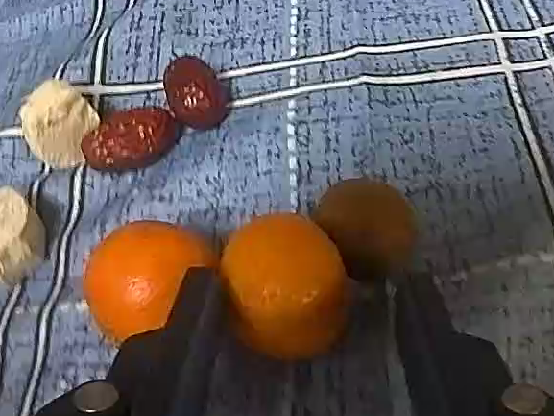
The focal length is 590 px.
- With y measured downward from the top of the image, whose center has the higher y number, the brighter orange at <133, 275> or the brown fruit at <193, 92>?
- the brighter orange
- Does a band rising from the image's bottom edge touch the brown fruit at <193, 92> before it touches the brighter orange at <133, 275>?
- no
